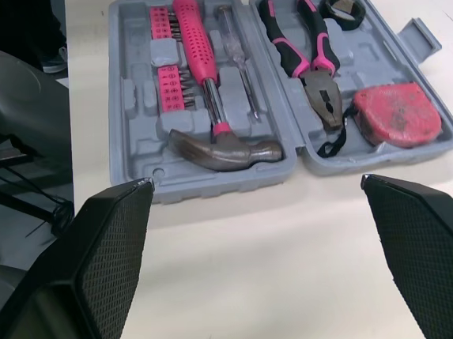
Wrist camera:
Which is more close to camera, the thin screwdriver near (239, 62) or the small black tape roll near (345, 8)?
thin screwdriver

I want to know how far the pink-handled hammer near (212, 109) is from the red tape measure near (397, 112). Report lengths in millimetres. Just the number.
136

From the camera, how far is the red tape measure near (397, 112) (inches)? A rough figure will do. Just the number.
9

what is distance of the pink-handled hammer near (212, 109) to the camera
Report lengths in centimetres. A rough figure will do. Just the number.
23

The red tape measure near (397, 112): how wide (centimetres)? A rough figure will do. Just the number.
6

